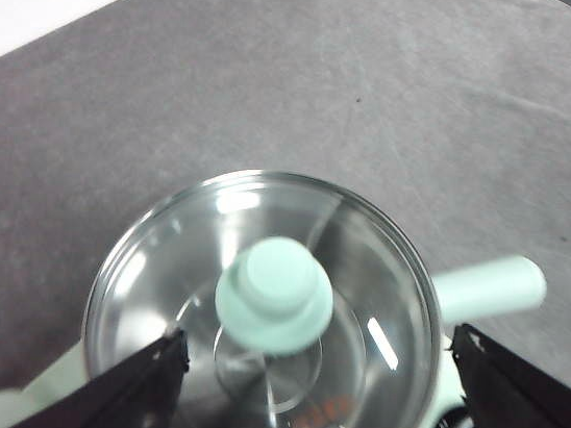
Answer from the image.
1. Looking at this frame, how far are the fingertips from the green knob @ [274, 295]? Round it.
Approximately 6 cm.
